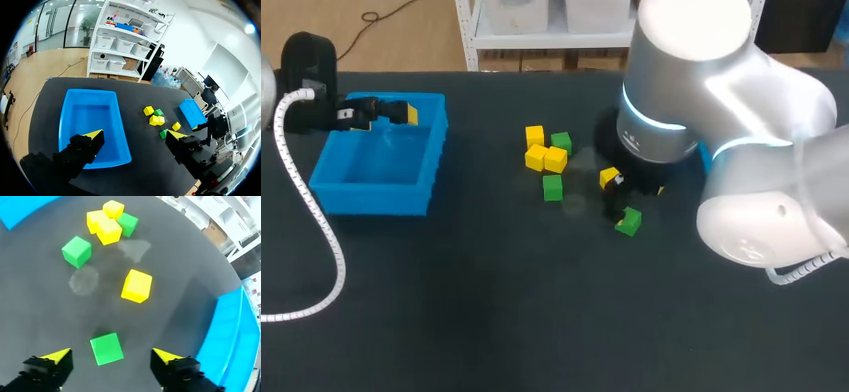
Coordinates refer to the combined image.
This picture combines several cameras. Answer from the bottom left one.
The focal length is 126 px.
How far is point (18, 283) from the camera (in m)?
0.154
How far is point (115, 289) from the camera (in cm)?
17.5
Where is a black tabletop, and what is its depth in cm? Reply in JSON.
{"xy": [23, 304], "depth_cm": 14.9}
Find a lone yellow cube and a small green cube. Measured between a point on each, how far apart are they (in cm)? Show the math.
Lone yellow cube: pixel (136, 285), depth ≈ 14.9 cm
Small green cube: pixel (107, 348), depth ≈ 12.4 cm
Gap across the image ≈ 7.6 cm
Depth gap = 14.9 - 12.4 = 2.5 cm
Straight-line distance = √(gap across the image² + depth gap²) = √(7.6² + 2.5²) = 8.0 cm
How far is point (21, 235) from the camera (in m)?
0.169
